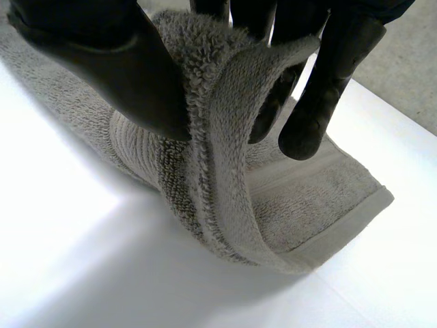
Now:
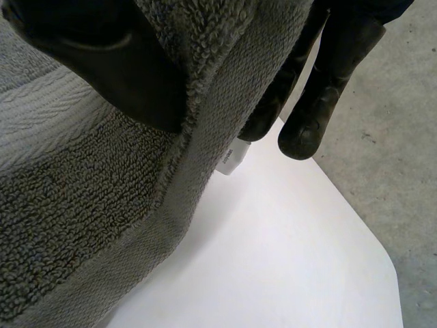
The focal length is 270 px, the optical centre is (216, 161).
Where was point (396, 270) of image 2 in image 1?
out of view
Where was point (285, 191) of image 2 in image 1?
[394, 150]
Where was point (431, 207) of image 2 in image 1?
out of view
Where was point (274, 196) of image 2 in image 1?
[387, 155]
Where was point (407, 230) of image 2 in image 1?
out of view
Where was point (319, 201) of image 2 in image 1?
[428, 153]
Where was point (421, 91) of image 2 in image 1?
out of view
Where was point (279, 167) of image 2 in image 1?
[382, 130]
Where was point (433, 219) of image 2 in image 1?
out of view
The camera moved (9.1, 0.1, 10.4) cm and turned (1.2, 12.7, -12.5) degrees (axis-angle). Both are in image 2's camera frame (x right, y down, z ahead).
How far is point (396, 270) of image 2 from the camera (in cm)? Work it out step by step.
Same point in image 1: out of view, so can't triangulate
Depth by eye ≈ 54.1 cm
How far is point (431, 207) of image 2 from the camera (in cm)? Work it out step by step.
Same point in image 1: out of view, so can't triangulate
Depth by eye ≈ 48.4 cm
